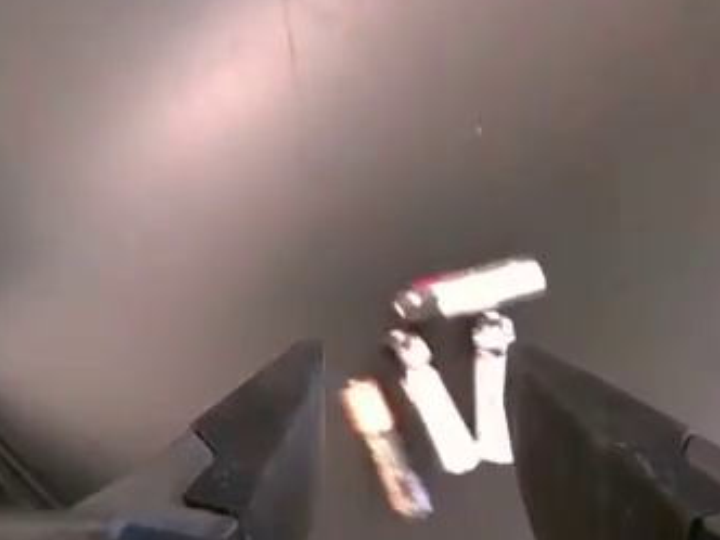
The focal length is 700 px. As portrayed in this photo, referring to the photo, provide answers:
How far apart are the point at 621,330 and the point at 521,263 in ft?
0.144

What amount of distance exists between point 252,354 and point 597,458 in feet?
0.634

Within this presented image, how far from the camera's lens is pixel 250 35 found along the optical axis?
250 mm

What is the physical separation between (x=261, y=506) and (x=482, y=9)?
0.740ft

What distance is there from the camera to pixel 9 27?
0.249 metres

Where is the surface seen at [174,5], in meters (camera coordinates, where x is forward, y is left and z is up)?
(0.249, 0.067, 0.096)

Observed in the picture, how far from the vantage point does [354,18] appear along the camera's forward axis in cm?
25.0

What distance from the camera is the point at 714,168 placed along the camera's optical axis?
0.832 feet

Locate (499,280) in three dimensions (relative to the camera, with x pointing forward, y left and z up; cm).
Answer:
(25.5, -5.0, -0.4)

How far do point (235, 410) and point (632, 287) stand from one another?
0.211m

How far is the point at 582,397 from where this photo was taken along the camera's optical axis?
0.270 feet

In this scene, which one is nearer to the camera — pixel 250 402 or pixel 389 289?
pixel 250 402

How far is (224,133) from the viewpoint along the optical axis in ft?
0.826

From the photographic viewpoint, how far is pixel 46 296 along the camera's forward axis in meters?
0.254

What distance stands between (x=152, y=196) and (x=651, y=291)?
0.604 ft

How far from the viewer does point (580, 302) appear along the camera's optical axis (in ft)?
0.840

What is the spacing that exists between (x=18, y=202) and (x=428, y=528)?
19.0 cm

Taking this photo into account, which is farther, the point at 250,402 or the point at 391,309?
the point at 391,309

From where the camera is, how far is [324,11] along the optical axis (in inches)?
9.84

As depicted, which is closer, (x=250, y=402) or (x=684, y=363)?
(x=250, y=402)

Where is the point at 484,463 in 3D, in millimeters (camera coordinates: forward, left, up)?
(256, -45, -70)
